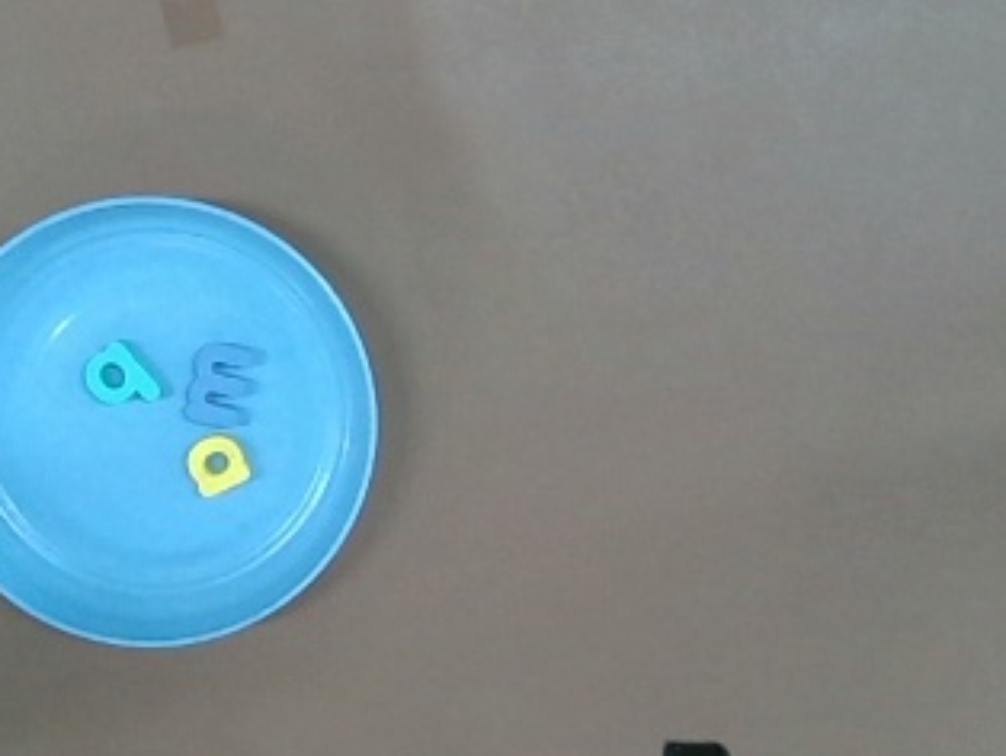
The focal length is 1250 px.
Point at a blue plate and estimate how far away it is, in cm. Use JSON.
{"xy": [145, 392], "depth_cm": 55.4}
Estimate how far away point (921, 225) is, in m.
0.57
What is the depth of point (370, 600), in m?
0.57
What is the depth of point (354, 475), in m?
0.55
